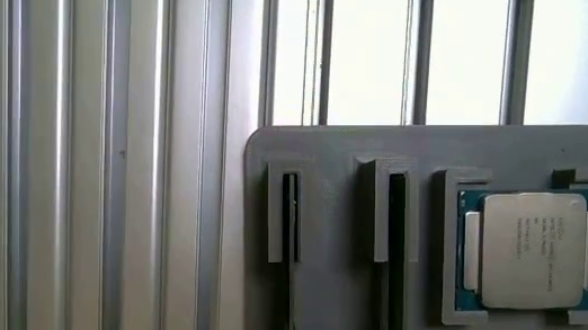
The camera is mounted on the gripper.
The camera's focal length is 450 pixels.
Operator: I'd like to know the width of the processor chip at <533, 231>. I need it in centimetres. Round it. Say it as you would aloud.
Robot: four centimetres
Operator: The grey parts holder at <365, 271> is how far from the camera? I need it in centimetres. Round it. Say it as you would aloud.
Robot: seventeen centimetres
